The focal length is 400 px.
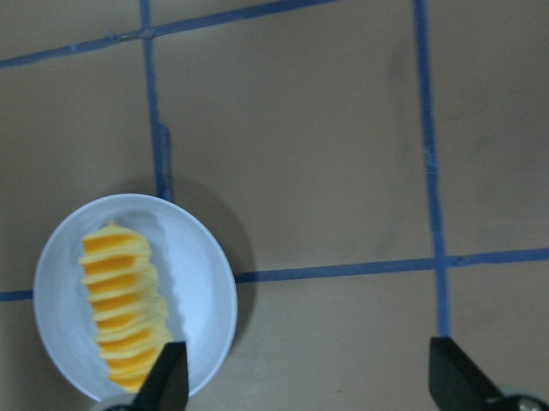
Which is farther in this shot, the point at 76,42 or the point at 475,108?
the point at 76,42

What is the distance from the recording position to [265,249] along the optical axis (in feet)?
1.190

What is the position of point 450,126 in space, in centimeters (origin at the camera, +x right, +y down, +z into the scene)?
(14.3, -6.4, 33.0)

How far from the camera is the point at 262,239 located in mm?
363

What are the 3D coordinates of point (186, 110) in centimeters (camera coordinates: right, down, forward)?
(-8.7, -8.7, 36.9)

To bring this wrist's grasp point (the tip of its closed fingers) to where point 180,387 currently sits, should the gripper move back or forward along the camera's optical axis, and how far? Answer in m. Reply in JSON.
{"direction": "back", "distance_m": 0.024}

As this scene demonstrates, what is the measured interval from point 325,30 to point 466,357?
29.5 cm

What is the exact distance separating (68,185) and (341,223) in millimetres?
272

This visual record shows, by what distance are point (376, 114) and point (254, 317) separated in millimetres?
213

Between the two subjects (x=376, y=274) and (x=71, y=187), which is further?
(x=71, y=187)

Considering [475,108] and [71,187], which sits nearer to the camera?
[475,108]

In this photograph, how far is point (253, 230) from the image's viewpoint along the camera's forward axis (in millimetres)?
364

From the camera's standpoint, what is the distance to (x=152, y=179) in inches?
14.93

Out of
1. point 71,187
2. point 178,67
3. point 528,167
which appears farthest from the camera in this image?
point 71,187

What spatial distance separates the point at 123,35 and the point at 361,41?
0.733 feet

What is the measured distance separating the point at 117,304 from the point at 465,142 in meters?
0.325

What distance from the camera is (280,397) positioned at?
0.367 metres

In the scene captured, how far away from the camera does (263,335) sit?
1.204 feet

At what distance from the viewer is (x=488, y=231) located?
0.329 m

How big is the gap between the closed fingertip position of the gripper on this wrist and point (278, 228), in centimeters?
20.4

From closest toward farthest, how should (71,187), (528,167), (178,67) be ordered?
(528,167) < (178,67) < (71,187)

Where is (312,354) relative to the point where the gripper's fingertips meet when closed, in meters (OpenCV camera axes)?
(0.019, 0.078, 0.200)

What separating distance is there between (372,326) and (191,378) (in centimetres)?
17.1

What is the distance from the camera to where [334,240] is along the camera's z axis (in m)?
0.351

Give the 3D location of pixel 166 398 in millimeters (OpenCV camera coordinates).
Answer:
(-34, 59, 118)

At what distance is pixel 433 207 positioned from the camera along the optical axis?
0.336 m

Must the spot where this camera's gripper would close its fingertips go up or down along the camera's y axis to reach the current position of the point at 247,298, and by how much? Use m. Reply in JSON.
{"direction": "down", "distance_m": 0.029}
